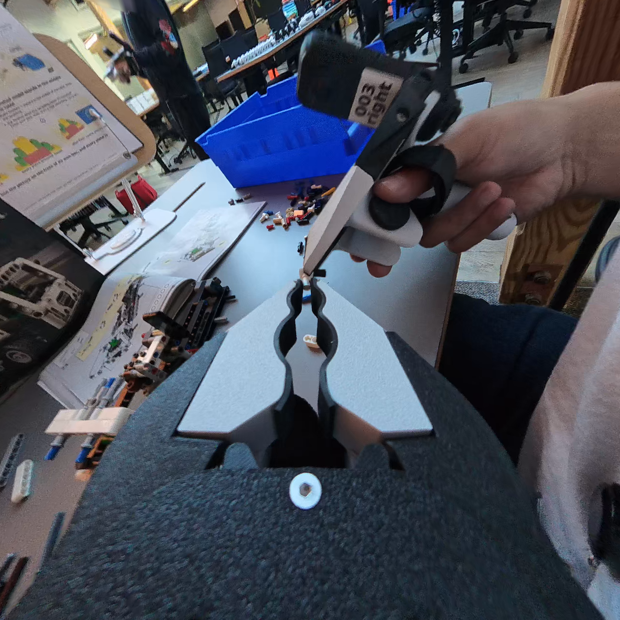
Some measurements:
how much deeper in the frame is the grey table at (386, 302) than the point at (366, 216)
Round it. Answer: 7 centimeters.
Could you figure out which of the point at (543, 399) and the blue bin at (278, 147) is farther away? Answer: The blue bin at (278, 147).
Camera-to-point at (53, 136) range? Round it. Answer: 43 centimeters.
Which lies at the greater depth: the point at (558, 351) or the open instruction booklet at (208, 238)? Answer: The open instruction booklet at (208, 238).
